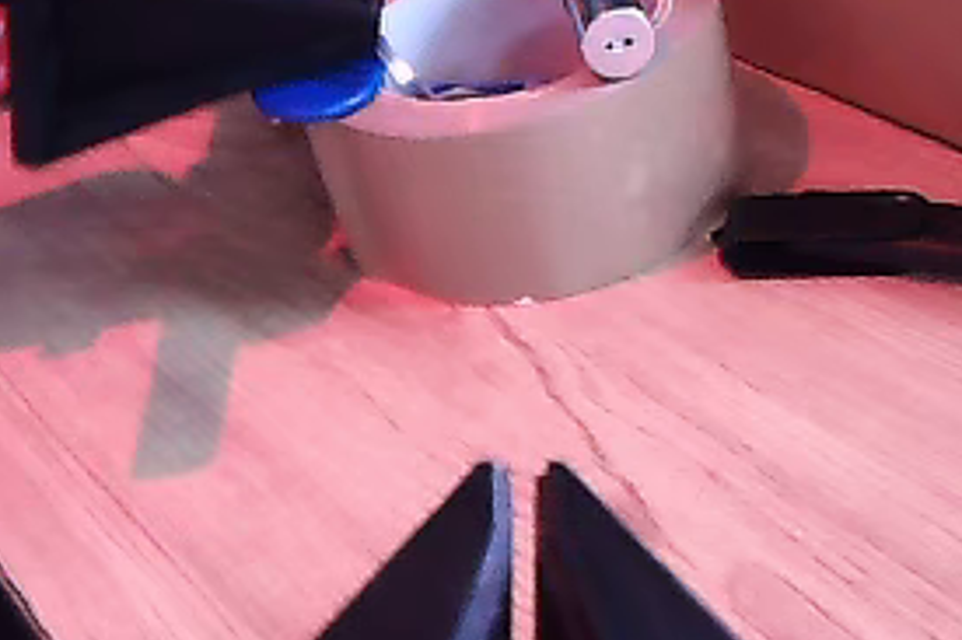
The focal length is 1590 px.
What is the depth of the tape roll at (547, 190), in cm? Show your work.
Actual span ≈ 10.1 cm
Edge pixels: (312, 142), (733, 95)
Apparent span = √((733 - 312)² + (142 - 95)²) = 424 px
Distance from the camera = focal length × actual span / apparent span = 1590 × 10.1 / 424 = 37.9 cm
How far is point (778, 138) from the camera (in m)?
0.409
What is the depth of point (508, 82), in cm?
43.0
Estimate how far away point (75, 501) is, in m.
0.355
